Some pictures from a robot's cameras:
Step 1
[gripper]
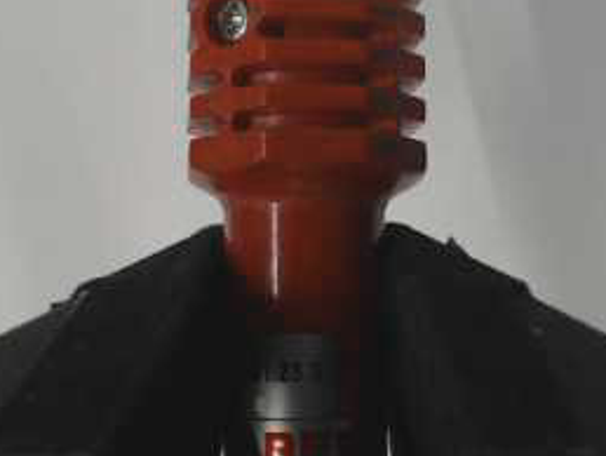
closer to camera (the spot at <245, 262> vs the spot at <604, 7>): The spot at <245, 262>.
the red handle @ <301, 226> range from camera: 14.8 centimetres.
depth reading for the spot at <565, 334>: 11.0 centimetres.
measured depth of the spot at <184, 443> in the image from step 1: 12.1 centimetres.
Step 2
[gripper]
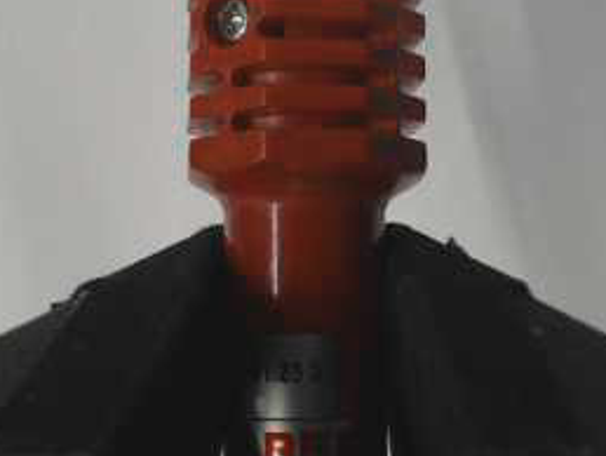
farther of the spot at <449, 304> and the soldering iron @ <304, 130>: The soldering iron @ <304, 130>.
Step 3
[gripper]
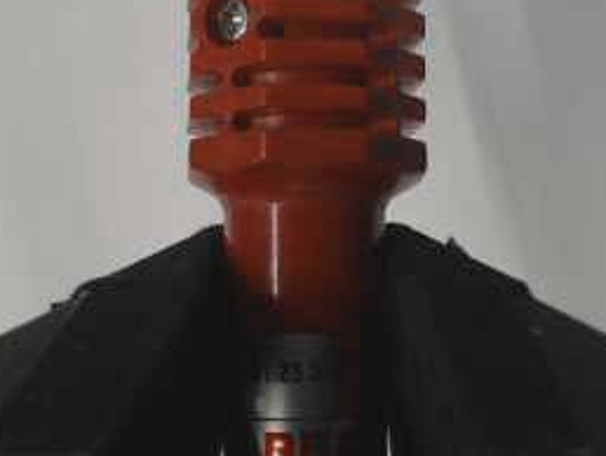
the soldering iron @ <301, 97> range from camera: 14.6 centimetres.
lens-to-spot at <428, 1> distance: 21.2 centimetres.
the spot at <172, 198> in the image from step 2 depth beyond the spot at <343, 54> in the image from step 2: 7.0 centimetres.
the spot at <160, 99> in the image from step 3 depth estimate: 21.5 centimetres.
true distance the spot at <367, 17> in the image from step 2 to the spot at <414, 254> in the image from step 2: 2.5 centimetres.
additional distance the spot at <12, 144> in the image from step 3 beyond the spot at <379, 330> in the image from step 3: 6.7 centimetres.
